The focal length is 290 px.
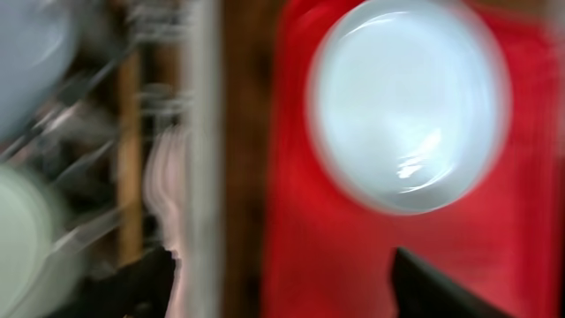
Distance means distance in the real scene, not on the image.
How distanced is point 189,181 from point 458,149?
0.25 meters

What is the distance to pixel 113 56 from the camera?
0.20 meters

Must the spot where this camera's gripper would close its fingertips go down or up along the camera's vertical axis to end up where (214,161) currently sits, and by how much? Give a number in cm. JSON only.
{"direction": "up", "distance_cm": 3.3}

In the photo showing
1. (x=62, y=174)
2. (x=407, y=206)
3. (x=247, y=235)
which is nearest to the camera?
(x=62, y=174)

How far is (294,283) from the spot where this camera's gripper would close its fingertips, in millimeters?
163

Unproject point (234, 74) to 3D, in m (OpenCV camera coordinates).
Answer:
(-0.039, -0.069, 0.230)

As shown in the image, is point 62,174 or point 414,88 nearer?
point 62,174

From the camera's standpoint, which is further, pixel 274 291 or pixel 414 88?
pixel 414 88

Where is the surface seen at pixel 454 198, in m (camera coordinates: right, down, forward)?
(0.161, 0.036, 0.267)

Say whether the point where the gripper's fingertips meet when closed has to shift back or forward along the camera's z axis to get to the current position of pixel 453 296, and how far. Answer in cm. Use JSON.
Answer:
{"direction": "back", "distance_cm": 3.3}

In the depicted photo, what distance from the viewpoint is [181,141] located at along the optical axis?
0.21 metres

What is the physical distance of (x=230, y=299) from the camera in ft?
0.75

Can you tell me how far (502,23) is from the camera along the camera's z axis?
29.5 cm

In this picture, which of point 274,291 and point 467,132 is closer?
point 274,291

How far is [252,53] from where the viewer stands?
0.769 feet

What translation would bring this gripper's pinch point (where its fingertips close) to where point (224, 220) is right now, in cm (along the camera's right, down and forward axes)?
(-4.5, 1.4, 13.3)

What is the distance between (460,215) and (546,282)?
0.413 feet

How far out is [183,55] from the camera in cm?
21.5

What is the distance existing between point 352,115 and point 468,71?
0.427 ft

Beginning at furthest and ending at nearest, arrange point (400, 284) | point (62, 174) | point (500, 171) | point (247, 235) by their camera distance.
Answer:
point (500, 171) > point (247, 235) > point (62, 174) > point (400, 284)

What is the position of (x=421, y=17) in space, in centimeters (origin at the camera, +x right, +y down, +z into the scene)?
(12.5, -12.9, 25.5)

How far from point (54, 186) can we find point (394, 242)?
0.27 meters

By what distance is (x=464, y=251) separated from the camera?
28.6cm

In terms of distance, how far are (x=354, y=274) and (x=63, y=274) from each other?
0.22 metres

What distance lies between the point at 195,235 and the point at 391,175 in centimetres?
17.6

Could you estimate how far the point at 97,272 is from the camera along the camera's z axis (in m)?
0.20

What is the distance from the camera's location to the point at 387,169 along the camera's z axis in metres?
0.26
